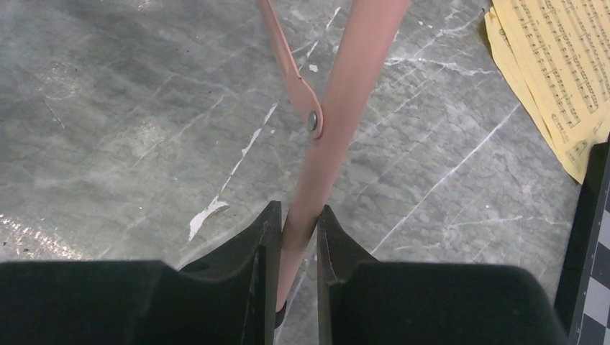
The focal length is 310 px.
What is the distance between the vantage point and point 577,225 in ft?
1.05

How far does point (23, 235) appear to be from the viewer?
167mm

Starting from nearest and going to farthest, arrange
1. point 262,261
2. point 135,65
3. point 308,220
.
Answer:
1. point 262,261
2. point 308,220
3. point 135,65

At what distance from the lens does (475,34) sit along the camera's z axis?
307 millimetres

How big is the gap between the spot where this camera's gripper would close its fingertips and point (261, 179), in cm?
7.4

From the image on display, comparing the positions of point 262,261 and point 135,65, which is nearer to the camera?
point 262,261

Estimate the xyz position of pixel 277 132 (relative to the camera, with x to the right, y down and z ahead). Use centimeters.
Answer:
(-2.4, -2.8, 22.4)

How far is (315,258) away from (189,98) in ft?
0.46

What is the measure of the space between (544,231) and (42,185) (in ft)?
1.36

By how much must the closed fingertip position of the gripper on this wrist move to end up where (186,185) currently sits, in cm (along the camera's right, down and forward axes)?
(-7.3, -1.0, 4.9)

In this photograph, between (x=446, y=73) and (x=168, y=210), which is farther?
(x=446, y=73)

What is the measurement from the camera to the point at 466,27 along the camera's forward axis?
0.997 ft

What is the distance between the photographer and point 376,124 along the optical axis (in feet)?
0.83

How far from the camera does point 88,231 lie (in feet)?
0.58

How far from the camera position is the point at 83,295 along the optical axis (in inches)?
1.23

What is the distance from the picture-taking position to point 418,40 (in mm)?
280

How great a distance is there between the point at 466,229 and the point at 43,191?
308 millimetres

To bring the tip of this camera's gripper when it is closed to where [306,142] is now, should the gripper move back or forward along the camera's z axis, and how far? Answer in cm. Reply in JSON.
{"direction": "forward", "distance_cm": 8.1}

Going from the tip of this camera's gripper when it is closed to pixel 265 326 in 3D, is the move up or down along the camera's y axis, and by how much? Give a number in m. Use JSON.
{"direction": "down", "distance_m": 0.023}

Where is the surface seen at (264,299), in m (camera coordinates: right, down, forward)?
(-0.012, 0.034, 0.081)

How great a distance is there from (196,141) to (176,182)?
0.03 metres

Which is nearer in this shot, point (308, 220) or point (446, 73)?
point (308, 220)

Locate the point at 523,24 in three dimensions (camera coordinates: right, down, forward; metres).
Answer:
(0.230, -0.158, 0.333)

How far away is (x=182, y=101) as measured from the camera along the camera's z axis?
0.20 metres

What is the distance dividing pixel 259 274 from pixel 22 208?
0.17 metres

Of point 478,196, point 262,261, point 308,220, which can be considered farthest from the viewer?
point 478,196

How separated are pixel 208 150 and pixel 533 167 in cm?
31.4
